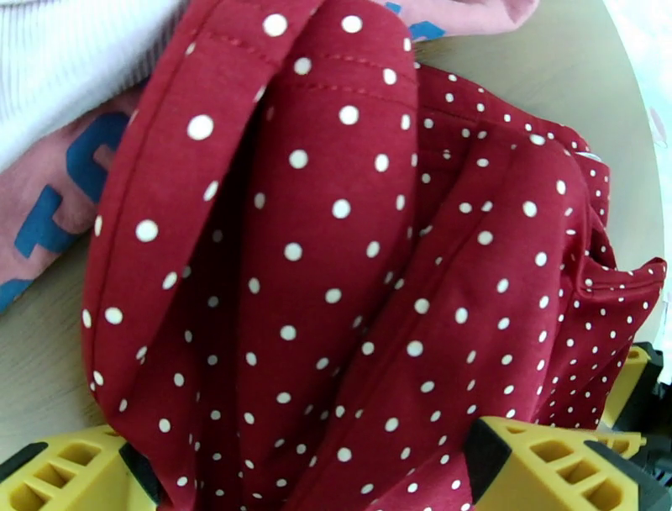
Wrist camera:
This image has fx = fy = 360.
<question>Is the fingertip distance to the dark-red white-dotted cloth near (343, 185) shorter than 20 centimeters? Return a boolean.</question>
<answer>True</answer>
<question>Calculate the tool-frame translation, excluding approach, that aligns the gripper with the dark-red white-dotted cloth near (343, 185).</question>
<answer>Right 0.2 centimeters and up 6.6 centimeters.</answer>
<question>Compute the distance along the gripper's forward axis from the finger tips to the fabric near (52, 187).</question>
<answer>1.1 centimeters.</answer>
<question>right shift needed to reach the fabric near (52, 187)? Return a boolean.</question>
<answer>False</answer>
